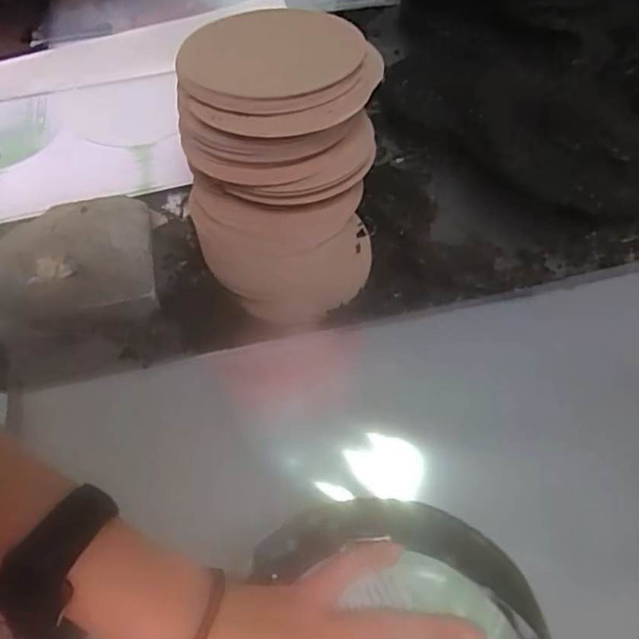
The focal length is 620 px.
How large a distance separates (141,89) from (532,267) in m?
0.489

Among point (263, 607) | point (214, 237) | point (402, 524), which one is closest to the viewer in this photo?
point (263, 607)

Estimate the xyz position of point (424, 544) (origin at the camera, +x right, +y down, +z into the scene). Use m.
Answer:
(0.058, 0.123, 0.376)

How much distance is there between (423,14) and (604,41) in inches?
9.45

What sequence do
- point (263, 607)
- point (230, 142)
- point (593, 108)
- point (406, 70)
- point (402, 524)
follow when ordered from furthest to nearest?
point (406, 70)
point (593, 108)
point (230, 142)
point (402, 524)
point (263, 607)

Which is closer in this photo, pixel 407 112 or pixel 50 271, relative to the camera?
pixel 50 271

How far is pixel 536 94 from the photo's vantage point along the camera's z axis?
0.684m

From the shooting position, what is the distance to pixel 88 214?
59.1 cm

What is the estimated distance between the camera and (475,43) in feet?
2.666

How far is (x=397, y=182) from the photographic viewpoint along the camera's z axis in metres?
0.674

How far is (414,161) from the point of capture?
692 mm

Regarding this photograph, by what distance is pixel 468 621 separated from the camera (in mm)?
357

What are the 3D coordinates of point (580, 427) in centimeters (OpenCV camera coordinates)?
(20.5, 8.1, 52.3)

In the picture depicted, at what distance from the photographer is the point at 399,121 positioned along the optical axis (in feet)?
2.346

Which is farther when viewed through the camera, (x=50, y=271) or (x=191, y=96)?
(x=50, y=271)

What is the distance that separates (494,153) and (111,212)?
39.7 centimetres

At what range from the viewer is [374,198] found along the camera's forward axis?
0.641 m

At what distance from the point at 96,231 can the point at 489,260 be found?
1.238 ft

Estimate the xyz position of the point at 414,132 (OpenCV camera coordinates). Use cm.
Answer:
(11.0, -21.8, 70.0)

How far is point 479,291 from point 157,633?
1.279 feet

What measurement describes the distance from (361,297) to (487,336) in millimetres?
114

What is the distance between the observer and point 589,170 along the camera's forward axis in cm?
62.0

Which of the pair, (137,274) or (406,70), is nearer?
(137,274)
